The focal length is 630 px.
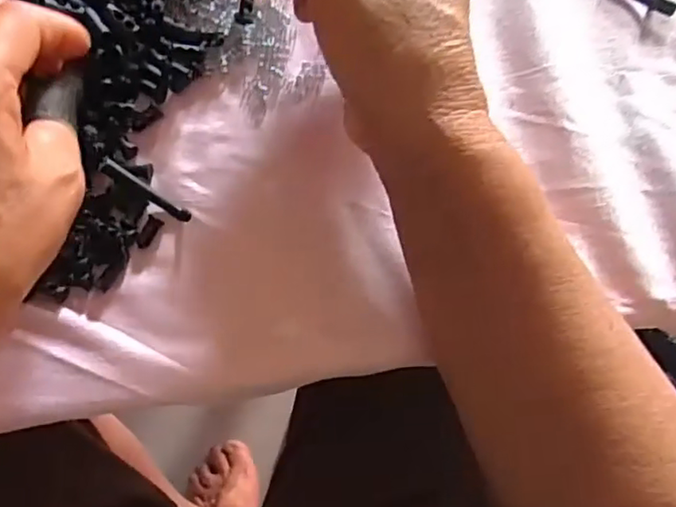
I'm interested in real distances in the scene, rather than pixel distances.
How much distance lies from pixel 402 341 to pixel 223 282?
0.293ft

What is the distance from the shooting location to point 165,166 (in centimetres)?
31.3

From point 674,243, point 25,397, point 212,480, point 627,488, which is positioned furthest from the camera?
point 212,480

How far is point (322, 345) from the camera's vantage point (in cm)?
29.1

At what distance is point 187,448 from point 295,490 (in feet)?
1.281

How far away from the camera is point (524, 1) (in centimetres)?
33.4

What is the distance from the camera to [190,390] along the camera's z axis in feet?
0.945

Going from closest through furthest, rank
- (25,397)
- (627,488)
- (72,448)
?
(627,488) < (25,397) < (72,448)

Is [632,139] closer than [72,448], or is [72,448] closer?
[632,139]

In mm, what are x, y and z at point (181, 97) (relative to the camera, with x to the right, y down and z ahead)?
(-79, -77, 320)

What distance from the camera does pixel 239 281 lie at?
30.1 cm

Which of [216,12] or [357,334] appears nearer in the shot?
[357,334]

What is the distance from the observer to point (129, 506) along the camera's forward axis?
42.8 cm

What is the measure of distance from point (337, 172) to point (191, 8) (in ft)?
0.361

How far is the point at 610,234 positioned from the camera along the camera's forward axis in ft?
1.014

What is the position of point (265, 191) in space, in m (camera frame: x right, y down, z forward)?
(-0.036, -0.029, 0.310)

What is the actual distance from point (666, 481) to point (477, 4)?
9.10 inches

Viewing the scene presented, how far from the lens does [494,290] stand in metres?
0.260

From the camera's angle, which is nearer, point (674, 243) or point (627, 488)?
point (627, 488)

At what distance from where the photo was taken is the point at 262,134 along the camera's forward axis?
316mm

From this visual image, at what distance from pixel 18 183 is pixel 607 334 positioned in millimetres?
225

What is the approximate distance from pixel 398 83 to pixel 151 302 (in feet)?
0.493

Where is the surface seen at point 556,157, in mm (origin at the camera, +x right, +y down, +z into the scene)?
(100, -43, 317)
